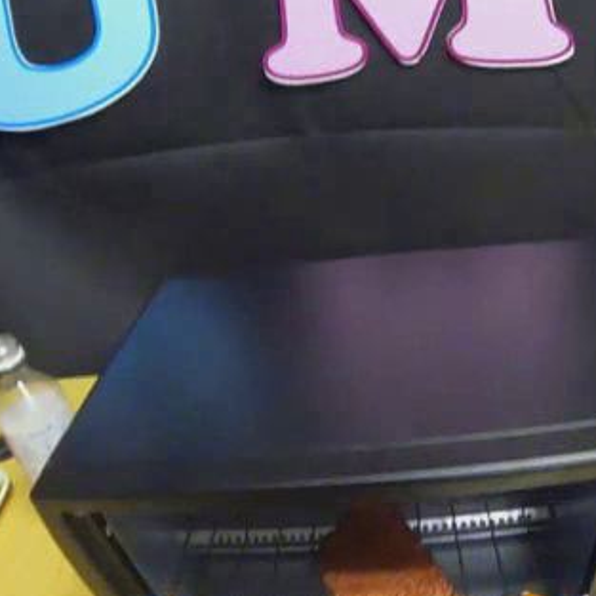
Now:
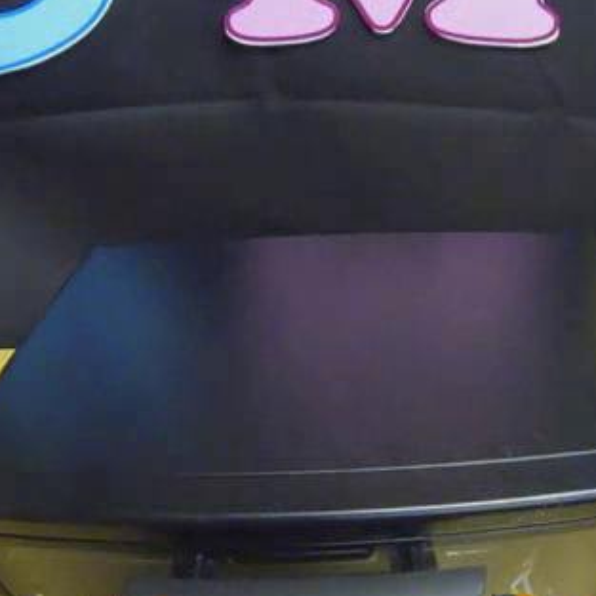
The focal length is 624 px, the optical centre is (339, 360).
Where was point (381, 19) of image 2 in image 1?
[407, 51]
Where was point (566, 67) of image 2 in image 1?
[586, 81]
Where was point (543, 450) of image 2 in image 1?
[547, 424]
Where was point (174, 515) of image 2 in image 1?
[245, 485]
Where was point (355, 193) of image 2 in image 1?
[401, 215]
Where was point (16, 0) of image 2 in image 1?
[67, 53]
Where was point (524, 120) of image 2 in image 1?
[552, 136]
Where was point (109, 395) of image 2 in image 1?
[189, 397]
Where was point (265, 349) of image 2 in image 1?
[318, 355]
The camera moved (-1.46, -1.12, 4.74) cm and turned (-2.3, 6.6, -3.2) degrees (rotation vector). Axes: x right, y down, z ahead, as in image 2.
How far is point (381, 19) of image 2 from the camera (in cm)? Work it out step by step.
Same point in image 1: (407, 51)
Lens distortion: too large to triangulate
Depth ≈ 54.2 cm
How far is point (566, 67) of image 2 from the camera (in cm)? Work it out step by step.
Same point in image 1: (586, 81)
Lens distortion: too large to triangulate
Depth ≈ 58.6 cm
